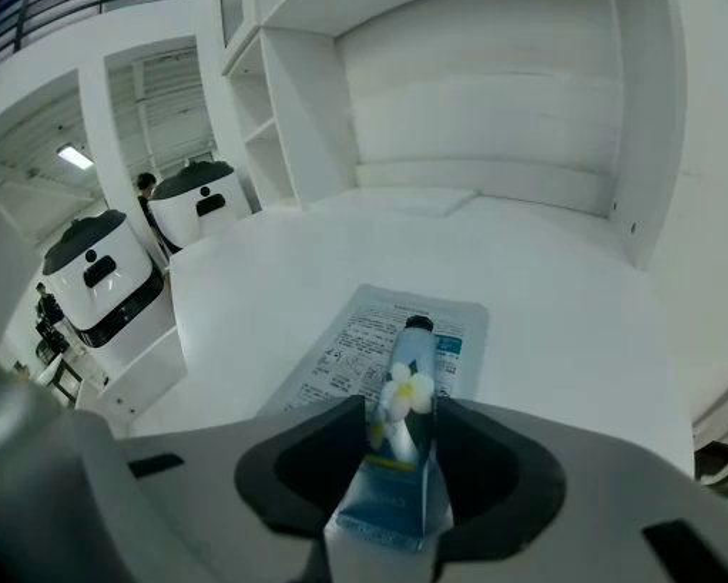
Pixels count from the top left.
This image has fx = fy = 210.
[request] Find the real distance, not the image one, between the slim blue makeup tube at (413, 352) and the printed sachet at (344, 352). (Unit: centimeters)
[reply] 5cm
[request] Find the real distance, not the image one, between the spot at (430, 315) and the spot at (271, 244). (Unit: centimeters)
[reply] 34cm
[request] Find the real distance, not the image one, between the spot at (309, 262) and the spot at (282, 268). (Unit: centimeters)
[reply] 4cm
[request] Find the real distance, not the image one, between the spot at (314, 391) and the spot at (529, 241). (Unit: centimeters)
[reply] 29cm
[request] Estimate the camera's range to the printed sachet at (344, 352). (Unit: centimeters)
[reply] 15cm
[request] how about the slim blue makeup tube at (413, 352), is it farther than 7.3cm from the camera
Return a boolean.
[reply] true
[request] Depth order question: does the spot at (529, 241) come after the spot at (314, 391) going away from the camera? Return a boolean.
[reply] true
